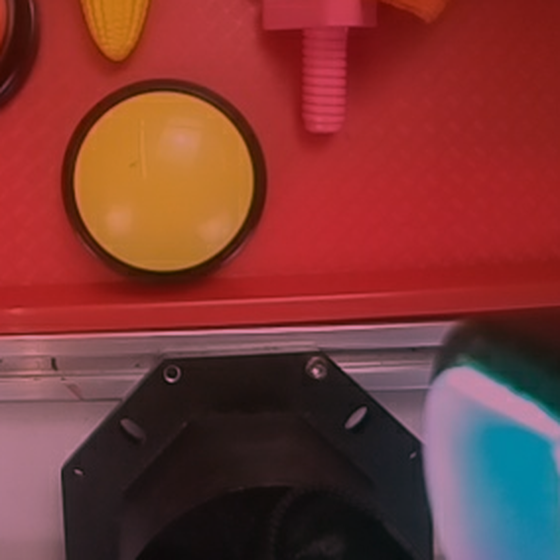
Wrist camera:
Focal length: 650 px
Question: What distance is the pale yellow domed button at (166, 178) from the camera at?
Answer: 25.3cm.

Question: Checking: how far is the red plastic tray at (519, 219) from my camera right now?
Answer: 29.2cm.

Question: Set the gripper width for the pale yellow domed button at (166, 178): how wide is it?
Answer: 8.2cm.

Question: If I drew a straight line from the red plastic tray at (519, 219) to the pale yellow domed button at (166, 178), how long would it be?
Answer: 16.4cm.

